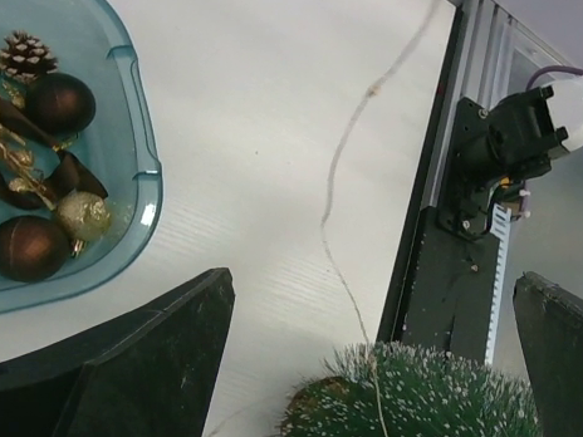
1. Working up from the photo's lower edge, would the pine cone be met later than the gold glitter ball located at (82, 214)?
yes
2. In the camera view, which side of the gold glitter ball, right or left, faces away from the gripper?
left
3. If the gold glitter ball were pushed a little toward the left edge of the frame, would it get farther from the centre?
yes
